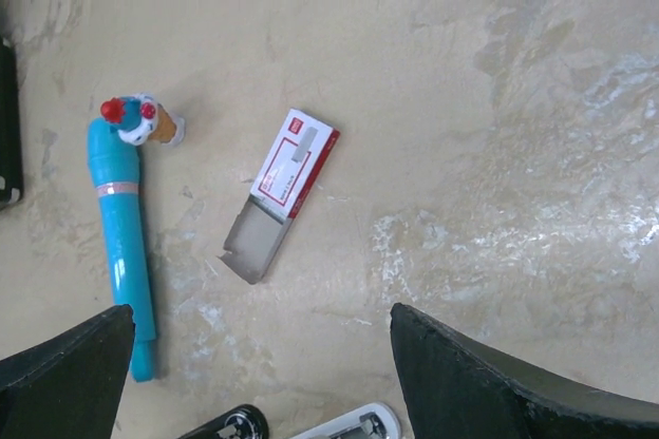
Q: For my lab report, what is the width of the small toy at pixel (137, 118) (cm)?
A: 3.6
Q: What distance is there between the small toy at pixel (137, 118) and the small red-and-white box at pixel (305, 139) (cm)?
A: 13.3
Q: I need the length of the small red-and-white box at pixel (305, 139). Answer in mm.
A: 129
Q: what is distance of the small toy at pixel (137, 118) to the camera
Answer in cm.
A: 35.1
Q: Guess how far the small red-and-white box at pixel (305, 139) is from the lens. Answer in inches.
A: 12.5
